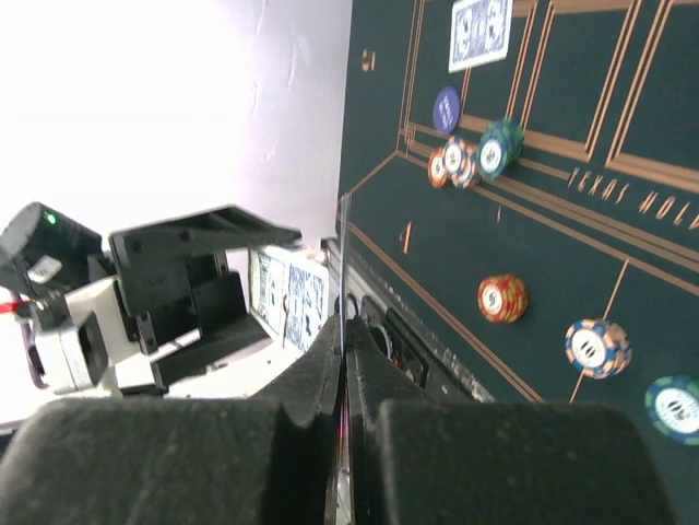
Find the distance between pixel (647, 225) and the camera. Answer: Relative to the camera, pixel (647, 225) sits at a depth of 27.9 cm.
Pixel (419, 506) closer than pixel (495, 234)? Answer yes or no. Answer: yes
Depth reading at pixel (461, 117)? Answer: The range from the camera to pixel (461, 117) is 44.5 cm.
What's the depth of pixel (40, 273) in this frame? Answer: The camera is separated from pixel (40, 273) by 31.9 cm.
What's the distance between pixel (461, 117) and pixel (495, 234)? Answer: Pixel (461, 117) and pixel (495, 234) are 13.0 cm apart.
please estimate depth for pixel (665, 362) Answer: Seen from the camera, pixel (665, 362) lies at a depth of 27.6 cm.
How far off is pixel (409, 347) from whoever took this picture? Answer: In this image, the depth of pixel (409, 347) is roughly 59.6 cm.
